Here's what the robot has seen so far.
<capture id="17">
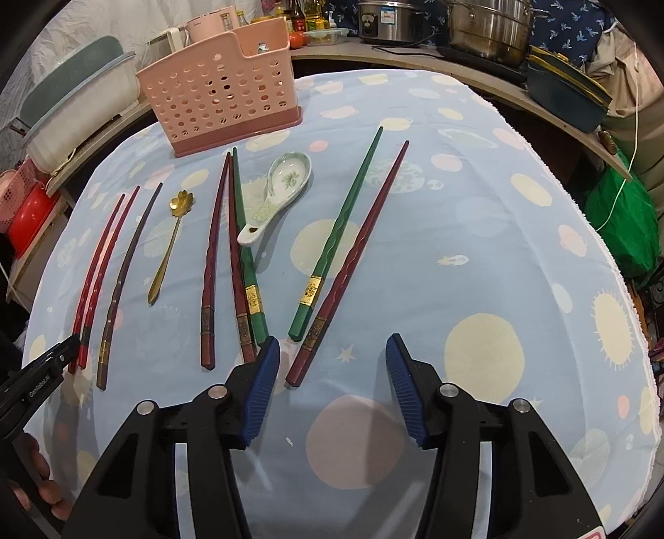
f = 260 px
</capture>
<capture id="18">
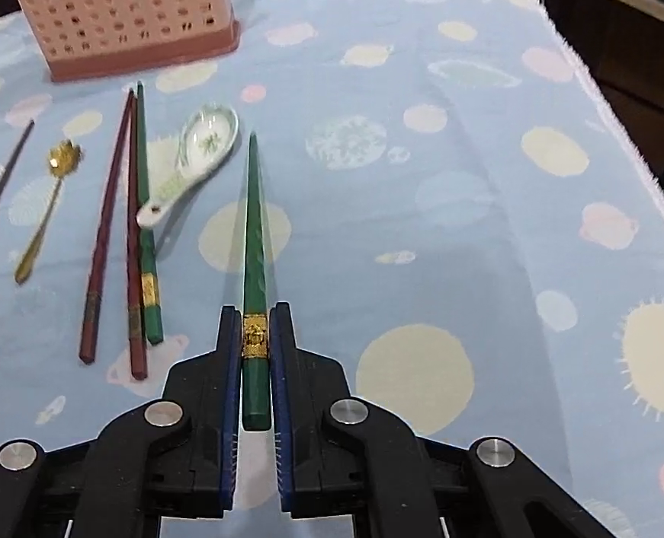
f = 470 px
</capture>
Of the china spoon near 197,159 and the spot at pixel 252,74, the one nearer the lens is the china spoon near 197,159.
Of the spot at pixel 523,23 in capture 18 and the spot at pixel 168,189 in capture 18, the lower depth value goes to the spot at pixel 168,189 in capture 18.
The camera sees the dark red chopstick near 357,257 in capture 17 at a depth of 0.16 metres.
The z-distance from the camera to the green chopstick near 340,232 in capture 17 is 0.18 metres.
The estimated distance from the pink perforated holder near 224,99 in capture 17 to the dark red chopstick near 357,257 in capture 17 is 0.25 metres.
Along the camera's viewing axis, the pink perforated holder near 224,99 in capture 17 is 0.23 metres out.
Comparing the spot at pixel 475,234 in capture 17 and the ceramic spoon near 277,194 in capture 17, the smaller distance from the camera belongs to the spot at pixel 475,234 in capture 17.
